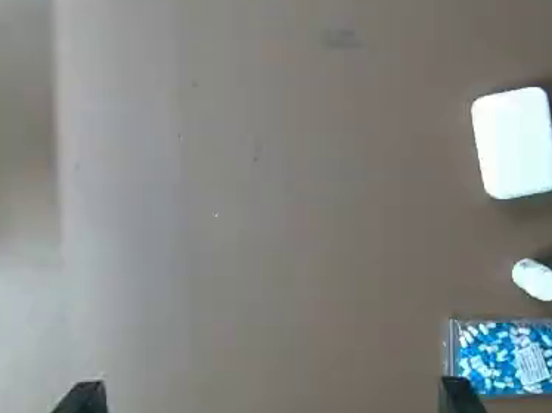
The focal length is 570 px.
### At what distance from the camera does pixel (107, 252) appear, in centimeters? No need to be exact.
Around 63 centimeters.

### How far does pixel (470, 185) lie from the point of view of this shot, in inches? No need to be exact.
Around 24 inches.

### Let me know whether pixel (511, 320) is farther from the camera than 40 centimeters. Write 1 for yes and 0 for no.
1

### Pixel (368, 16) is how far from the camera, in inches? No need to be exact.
Around 23 inches.

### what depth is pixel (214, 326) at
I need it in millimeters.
Around 632 millimeters.

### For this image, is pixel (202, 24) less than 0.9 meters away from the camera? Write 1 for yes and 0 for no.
1

